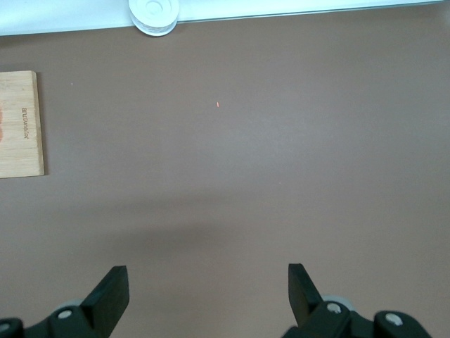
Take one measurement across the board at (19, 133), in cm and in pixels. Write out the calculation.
True size ≈ 23.5 cm
Edge pixels: (15, 72), (22, 176)
Size in the image = √((22 - 15)² + (176 - 72)²) = 104 px
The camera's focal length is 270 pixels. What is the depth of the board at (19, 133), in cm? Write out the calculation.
Distance = focal length · true size / size in the image = 270 · 23.5 / 104 = 61.0 cm
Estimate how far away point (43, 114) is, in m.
0.63
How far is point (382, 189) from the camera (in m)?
0.63
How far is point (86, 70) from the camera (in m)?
0.63
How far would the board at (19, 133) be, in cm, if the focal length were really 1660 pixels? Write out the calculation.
Distance = focal length · true size / size in the image = 1660 · 23.5 / 104 = 375.1 cm
